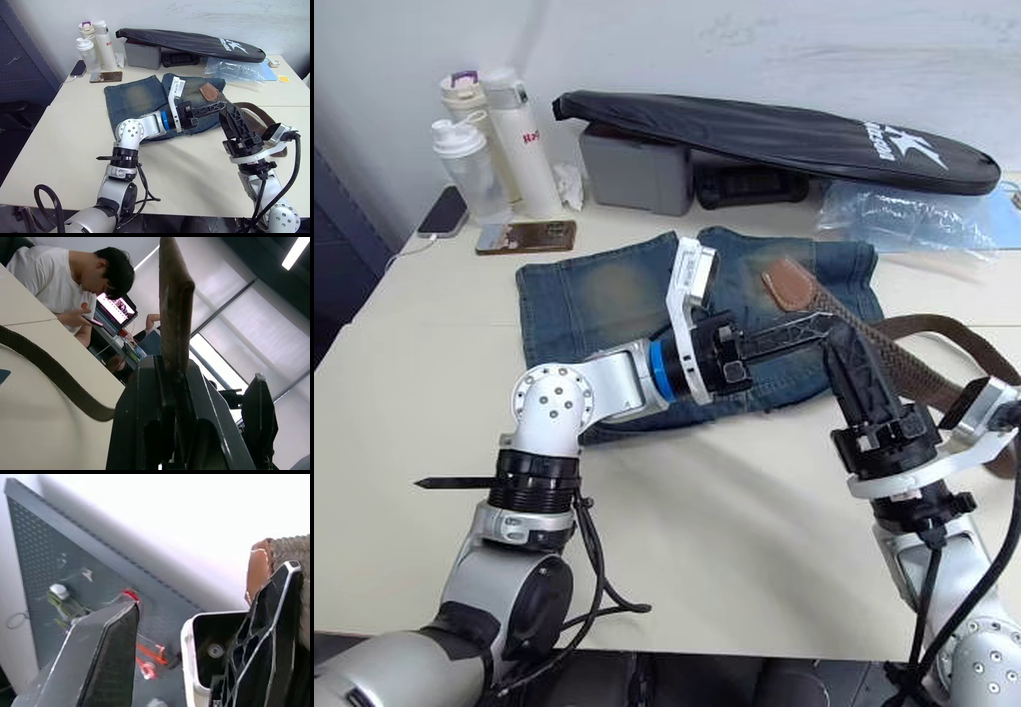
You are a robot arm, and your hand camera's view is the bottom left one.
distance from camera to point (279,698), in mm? 119
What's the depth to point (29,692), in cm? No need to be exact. 7
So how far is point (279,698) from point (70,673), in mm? 75
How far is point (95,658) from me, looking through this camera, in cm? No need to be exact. 7
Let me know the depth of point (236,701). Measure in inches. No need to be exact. 5
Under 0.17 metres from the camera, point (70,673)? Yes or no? Yes.
